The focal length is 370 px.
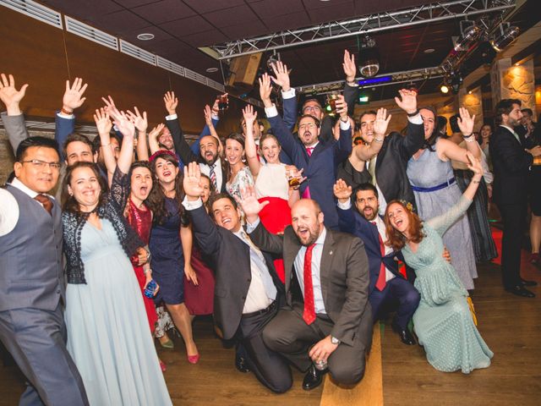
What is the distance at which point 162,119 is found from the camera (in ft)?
19.8

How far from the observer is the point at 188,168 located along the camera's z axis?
209cm

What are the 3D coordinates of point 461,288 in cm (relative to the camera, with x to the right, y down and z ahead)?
(133, 59, 256)

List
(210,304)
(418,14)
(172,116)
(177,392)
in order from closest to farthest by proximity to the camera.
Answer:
(177,392)
(210,304)
(172,116)
(418,14)

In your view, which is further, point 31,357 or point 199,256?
point 199,256

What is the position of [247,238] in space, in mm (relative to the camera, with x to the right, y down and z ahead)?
(-166, 251, 2639)

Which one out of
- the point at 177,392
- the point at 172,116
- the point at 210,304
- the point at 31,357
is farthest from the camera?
the point at 172,116

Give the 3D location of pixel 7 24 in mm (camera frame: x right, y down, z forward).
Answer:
(-2500, -1697, 3498)

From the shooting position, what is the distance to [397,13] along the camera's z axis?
5738mm

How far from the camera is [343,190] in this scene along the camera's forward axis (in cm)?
244

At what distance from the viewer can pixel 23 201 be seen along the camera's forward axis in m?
1.65

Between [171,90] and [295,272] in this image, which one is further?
[171,90]

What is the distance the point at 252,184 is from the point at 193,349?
141 cm

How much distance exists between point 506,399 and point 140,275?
235cm

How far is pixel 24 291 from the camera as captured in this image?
1.61m

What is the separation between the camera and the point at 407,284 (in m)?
2.73

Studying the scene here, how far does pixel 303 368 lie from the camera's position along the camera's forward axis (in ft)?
8.15

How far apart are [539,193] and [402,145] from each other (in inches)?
82.7

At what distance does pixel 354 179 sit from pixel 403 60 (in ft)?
24.4

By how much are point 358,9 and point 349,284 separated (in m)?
4.36

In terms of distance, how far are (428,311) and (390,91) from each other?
11959 mm

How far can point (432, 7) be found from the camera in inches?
221

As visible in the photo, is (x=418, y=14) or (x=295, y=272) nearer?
(x=295, y=272)
